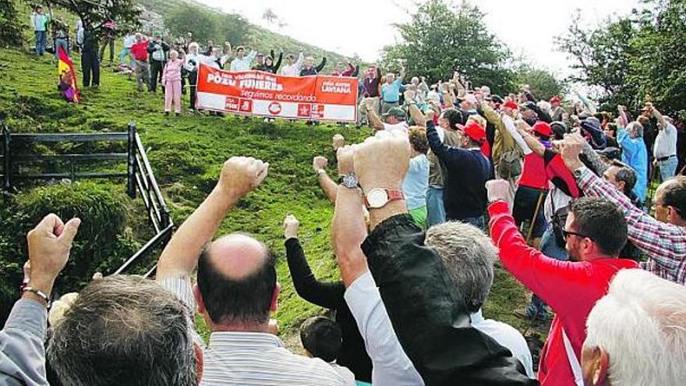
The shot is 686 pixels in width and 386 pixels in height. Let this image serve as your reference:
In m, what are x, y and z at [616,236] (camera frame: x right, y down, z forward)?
(1.35, 0.22, 3.22)

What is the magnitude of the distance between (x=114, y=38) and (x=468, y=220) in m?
7.86

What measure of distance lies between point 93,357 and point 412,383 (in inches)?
43.1

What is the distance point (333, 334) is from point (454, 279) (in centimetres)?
104

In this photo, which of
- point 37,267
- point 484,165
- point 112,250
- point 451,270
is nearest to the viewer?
point 37,267

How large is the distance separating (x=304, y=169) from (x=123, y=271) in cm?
678

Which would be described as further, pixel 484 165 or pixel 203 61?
pixel 203 61

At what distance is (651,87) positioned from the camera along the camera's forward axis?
19.4m

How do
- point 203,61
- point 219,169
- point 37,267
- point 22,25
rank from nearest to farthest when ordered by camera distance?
point 37,267 → point 219,169 → point 203,61 → point 22,25

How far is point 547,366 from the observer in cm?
333

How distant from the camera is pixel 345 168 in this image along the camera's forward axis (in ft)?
7.84

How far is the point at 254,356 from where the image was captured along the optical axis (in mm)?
2195

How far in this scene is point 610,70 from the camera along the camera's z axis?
27.2 m

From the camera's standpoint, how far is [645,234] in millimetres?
3658

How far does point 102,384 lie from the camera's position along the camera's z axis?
177 cm

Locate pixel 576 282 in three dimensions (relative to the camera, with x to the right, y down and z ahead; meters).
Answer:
(1.06, 0.41, 2.97)

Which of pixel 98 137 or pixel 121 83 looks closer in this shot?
pixel 98 137

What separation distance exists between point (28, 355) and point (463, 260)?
63.2 inches

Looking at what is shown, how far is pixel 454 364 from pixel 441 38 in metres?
32.2

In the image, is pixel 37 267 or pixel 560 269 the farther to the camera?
pixel 560 269

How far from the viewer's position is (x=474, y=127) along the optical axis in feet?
21.7

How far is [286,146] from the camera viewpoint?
14.3 metres

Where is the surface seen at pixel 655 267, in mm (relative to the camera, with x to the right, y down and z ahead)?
(1827, 438, 3814)
